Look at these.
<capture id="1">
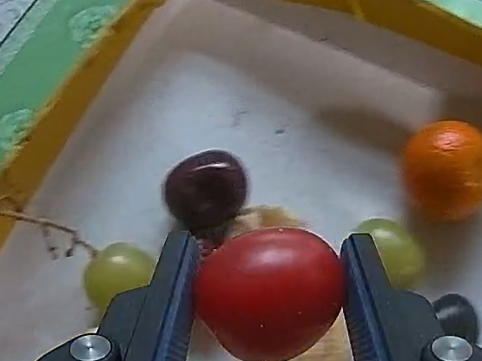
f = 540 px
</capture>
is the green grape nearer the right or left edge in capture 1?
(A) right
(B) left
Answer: A
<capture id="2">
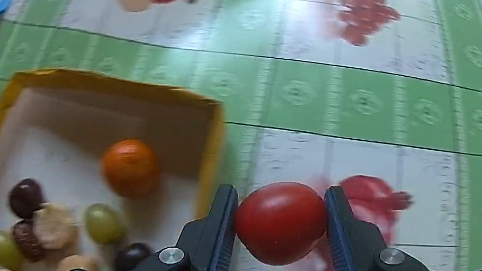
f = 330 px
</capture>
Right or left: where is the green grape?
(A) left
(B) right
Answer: A
